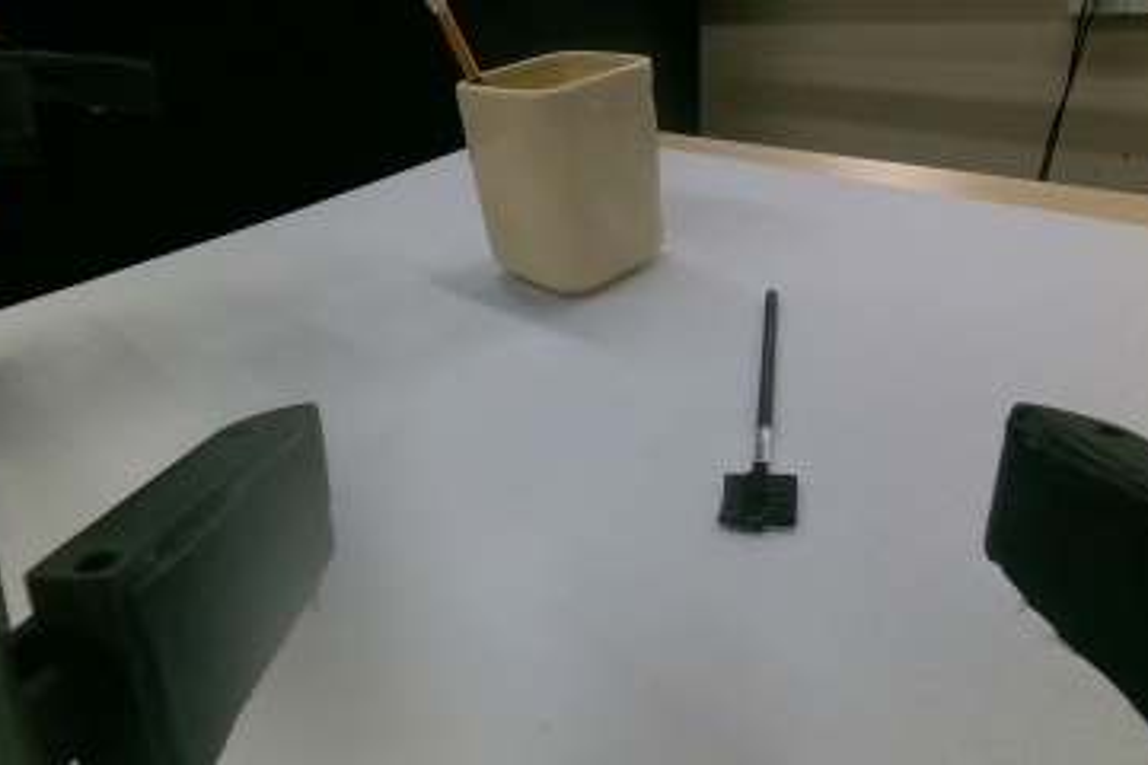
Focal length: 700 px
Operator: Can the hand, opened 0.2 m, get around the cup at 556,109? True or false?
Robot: true
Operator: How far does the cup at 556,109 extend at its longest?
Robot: My estimate is 0.138 m.
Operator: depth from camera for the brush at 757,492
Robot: Approximately 0.235 m.
